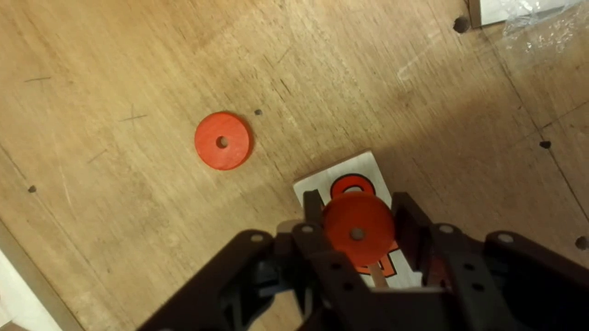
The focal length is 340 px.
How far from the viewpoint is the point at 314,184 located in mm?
220

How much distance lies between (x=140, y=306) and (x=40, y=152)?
12.9 cm

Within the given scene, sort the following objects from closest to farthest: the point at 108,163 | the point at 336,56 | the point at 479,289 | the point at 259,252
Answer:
the point at 479,289
the point at 259,252
the point at 336,56
the point at 108,163

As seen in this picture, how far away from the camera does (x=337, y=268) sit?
3.76 inches

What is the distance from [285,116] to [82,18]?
0.472 feet

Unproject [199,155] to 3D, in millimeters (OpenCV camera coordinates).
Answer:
(-62, -8, 215)

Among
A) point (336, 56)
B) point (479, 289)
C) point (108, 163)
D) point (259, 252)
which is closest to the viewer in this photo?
point (479, 289)

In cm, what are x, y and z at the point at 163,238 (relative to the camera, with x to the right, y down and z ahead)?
(-9.3, 5.0, 23.6)

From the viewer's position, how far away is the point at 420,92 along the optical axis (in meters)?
0.208

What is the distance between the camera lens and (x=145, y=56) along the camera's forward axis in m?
0.217

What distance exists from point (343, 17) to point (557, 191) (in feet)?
0.564

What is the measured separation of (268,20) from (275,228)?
0.440ft

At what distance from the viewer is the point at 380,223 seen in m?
0.158

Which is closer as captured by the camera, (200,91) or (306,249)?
(306,249)

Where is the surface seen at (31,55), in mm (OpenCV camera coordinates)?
(-174, -74, 222)

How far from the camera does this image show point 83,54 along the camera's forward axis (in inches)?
8.65

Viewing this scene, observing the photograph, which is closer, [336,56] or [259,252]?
[259,252]

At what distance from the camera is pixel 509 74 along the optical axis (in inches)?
7.99

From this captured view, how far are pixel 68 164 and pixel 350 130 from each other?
0.634 ft

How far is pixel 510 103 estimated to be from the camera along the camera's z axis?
0.206 m

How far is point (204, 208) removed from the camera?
23.1 cm

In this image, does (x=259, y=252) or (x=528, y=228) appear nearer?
(x=259, y=252)

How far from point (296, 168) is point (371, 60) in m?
0.082
